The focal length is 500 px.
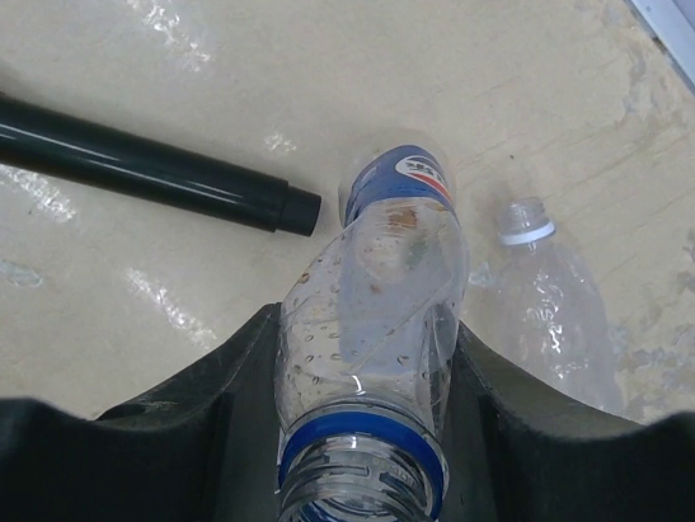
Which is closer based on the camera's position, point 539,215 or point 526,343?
point 539,215

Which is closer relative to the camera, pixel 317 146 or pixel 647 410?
pixel 317 146

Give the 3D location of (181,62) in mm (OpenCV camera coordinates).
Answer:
(-94, -112, 281)

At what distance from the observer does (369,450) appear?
0.10m

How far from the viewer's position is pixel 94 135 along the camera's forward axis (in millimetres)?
256

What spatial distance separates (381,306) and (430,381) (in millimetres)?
22

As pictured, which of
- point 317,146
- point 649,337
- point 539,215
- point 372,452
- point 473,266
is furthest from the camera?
point 649,337

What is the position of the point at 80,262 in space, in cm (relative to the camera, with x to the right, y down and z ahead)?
(-15.7, 0.1, 29.7)

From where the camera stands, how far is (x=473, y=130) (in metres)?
0.30

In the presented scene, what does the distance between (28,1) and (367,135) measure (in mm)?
196

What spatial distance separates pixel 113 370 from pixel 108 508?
289mm

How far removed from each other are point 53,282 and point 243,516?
260 mm

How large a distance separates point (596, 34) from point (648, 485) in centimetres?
32.8

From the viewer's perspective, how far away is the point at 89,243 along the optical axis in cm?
29.5

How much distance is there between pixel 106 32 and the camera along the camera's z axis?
0.28 metres

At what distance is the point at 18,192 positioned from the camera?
0.940 ft

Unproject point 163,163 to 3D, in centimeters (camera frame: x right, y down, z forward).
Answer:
(-9.6, -5.1, 26.2)

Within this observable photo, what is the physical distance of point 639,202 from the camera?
0.32 metres

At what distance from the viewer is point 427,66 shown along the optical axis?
29.3 cm

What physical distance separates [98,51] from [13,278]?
140 mm

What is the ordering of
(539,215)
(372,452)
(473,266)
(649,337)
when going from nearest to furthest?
(372,452)
(539,215)
(473,266)
(649,337)

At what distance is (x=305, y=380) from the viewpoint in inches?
4.66

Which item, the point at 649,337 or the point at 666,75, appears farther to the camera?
the point at 649,337
